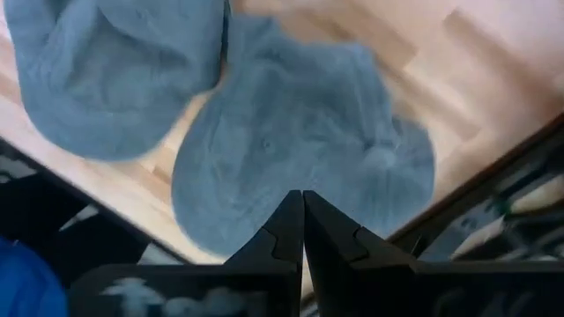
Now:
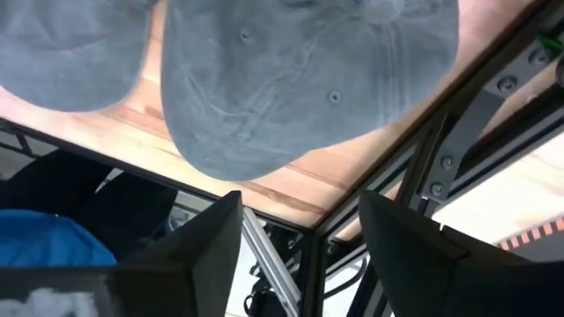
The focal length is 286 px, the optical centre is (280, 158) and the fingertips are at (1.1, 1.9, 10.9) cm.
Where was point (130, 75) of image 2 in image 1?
[153, 140]
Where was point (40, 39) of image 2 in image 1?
[92, 100]
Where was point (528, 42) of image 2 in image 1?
[484, 198]
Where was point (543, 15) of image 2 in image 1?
[493, 181]
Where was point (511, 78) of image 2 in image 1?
[473, 220]
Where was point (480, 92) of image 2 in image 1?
[449, 226]
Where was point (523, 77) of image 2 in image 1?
[481, 222]
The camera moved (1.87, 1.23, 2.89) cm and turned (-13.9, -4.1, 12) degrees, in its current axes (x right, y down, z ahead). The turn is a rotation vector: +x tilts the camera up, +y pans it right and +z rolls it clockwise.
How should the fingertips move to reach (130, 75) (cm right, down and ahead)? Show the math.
In image 1: (153, 140)
Lens distortion: small
With the camera's turn undone = (153, 140) rotated by (13.9, 4.1, -12) degrees = (165, 95)
Shift in x = 165 − 130 = 35 px
Pixels from centre = 165 − 280 = -115 px
Depth = (focal length × move right − pixels from centre × move ahead) ÷ shift = (286 × 1.87 − (-115) × 2.89) ÷ 35 = (534.82 − (-332.35)) ÷ 35 = 867.17 ÷ 35 = 24.8 cm
Right of the camera = (x − centre x) × depth ÷ focal length = (130 − 280) × 24.8 ÷ 286 = -13.0 cm
Down from the camera = (y − centre y) × depth ÷ focal length = (75 − 158) × 24.8 ÷ 286 = -7.2 cm
Offset = (right, down, depth) − fingertips = (-13.0, -7.2, 24.8) − (1.1, 1.9, 10.9) = (-14.1, -9.1, 13.9) cm
Would the fingertips close on that exact spot? no
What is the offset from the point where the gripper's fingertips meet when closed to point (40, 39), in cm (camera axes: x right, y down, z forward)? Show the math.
In image 1: (92, 100)
Lens distortion: small
With the camera's turn undone = (92, 100) rotated by (13.9, 4.1, -12) degrees = (94, 68)
Shift in x = 94 − 40 = 54 px
Pixels from centre = 94 − 280 = -186 px
Depth = (focal length × move right − pixels from centre × move ahead) ÷ shift = (286 × 1.87 − (-186) × 2.89) ÷ 54 = (534.82 − (-537.54)) ÷ 54 = 1072.36 ÷ 54 = 19.9 cm
Right of the camera ≈ -16.9 cm
Down from the camera ≈ -8.3 cm
Offset = (right, down, depth) − fingertips = (-16.9, -8.3, 19.9) − (1.1, 1.9, 10.9) = (-18.0, -10.2, 9.0) cm
Would the fingertips close on that exact spot? no
